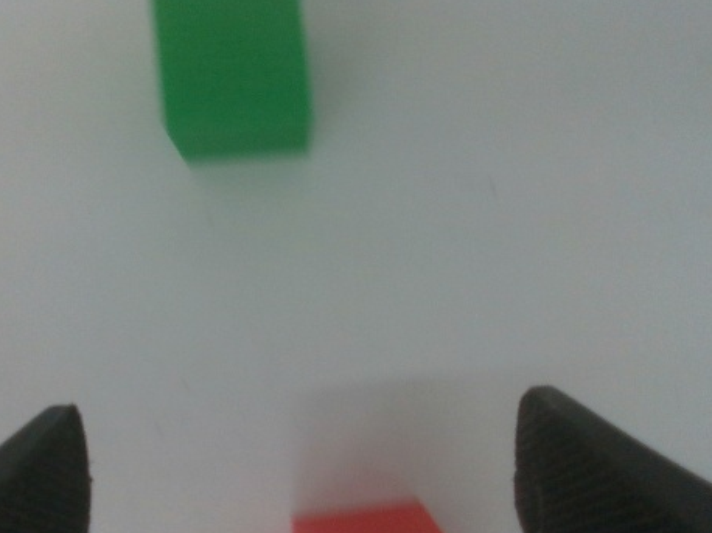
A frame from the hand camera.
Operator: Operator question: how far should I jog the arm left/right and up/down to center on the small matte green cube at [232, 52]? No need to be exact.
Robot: In its own frame, the gripper should go toward the small matte green cube at [232, 52] by 0.02 m left and 0.05 m up.
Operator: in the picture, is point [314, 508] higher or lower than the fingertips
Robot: In the picture, point [314, 508] appears lower than the fingertips.
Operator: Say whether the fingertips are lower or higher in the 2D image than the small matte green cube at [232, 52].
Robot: The fingertips are lower in the 2D image.
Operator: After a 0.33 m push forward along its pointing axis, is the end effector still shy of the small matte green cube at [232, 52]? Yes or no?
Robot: no
